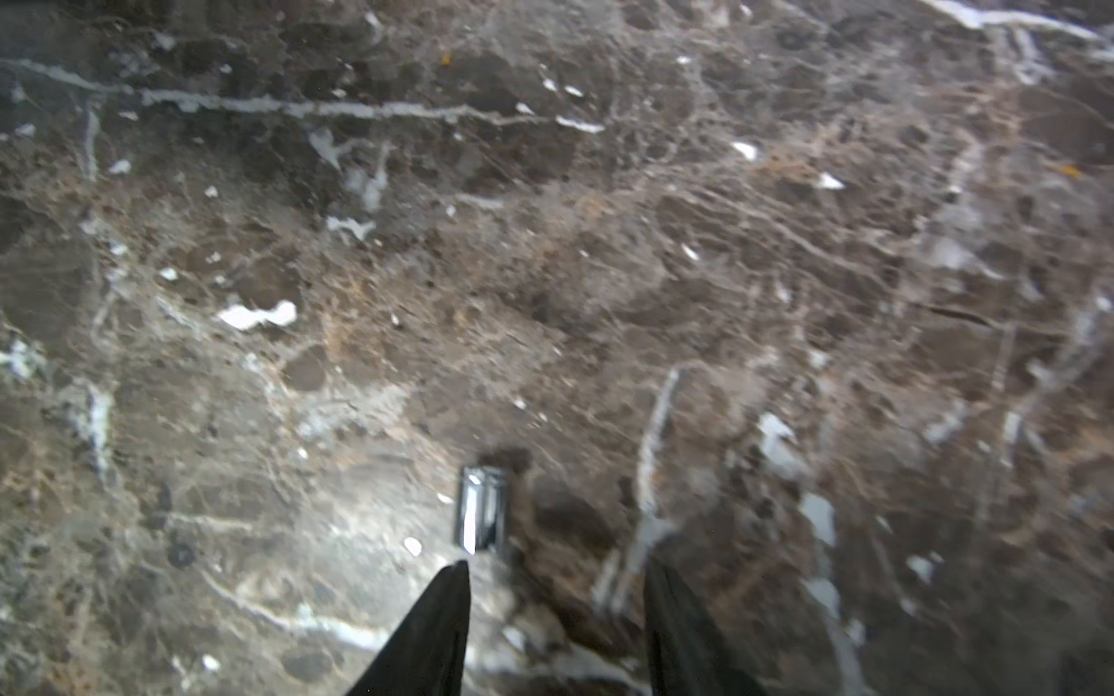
3D dist the socket at 482,509 to the desktop at 602,241: 9 centimetres.
camera-to-desktop at 602,241 distance: 13 centimetres.
measured depth of the socket at 482,509: 11 centimetres.
